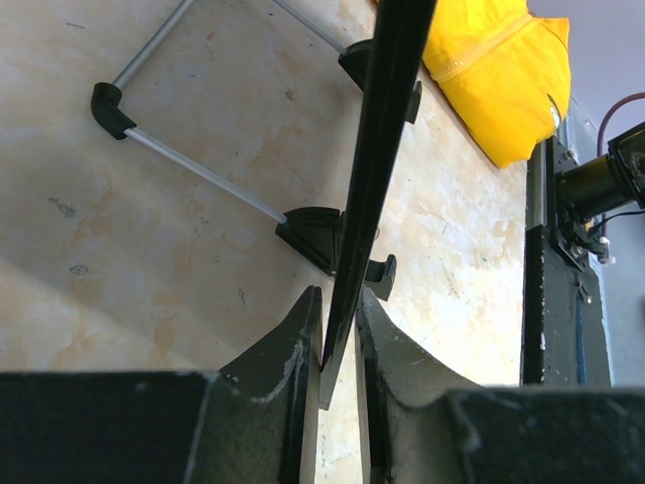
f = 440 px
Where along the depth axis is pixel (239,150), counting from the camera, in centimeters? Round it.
23 centimeters

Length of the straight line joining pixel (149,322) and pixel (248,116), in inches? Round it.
5 inches

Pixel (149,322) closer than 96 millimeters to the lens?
no

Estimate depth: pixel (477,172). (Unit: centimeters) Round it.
41 centimeters

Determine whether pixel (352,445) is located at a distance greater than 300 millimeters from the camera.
no

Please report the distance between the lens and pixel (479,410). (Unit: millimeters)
31 millimeters

